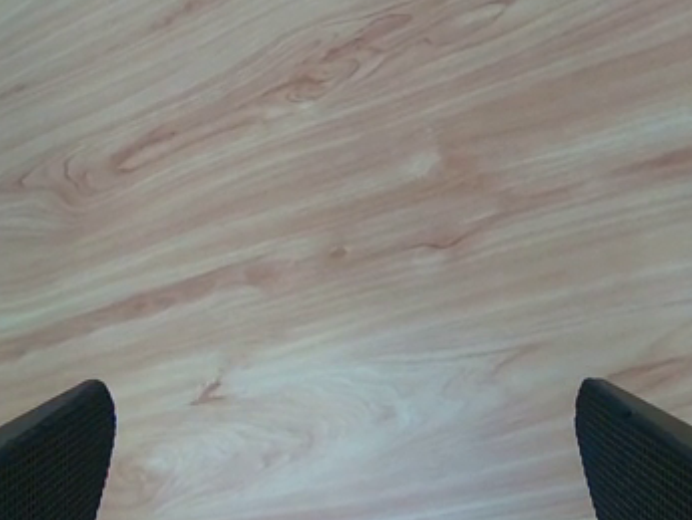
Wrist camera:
Looking at this photo, would you say the spot at column 55, row 199 is nearer to the camera than the spot at column 614, row 352? True or false? false
Checking: how far is the spot at column 544, row 300 from my camera right now? Use millimeters. Reply in plain English. Depth: 374 millimetres.
How far away does the spot at column 352, row 15 sit from the point where this was shot? Use millimeters. Reply in plain English. Depth: 442 millimetres.
How far apart, point to point, are the spot at column 352, row 15 and the spot at column 183, row 348? Use millimeters. Reply in plain English. Estimated: 214 millimetres.
closer to camera: the spot at column 29, row 65 or the spot at column 257, row 83? Reply in plain English. The spot at column 257, row 83 is in front.
